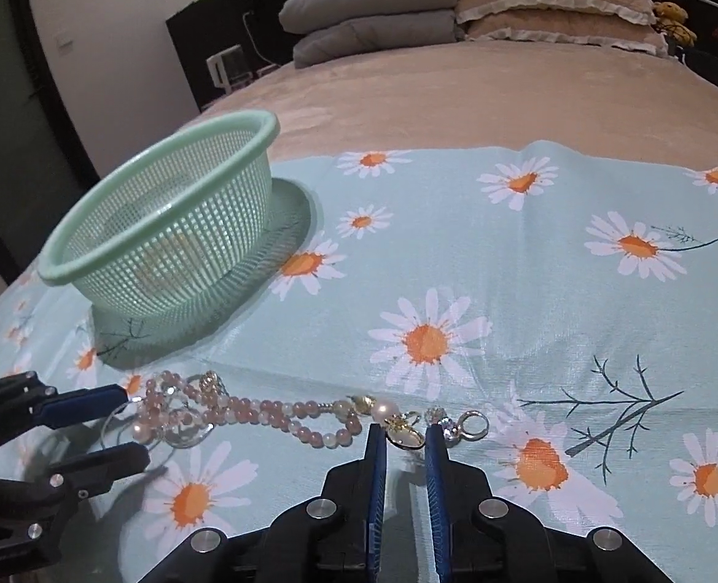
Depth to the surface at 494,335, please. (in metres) About 0.159 m
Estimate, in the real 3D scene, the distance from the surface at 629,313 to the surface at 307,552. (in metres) About 0.163 m
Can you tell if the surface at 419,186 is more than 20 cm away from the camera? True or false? True
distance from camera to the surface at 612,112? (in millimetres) About 329 mm
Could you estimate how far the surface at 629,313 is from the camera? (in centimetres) About 14.1 cm
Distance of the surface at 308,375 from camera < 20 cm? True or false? True
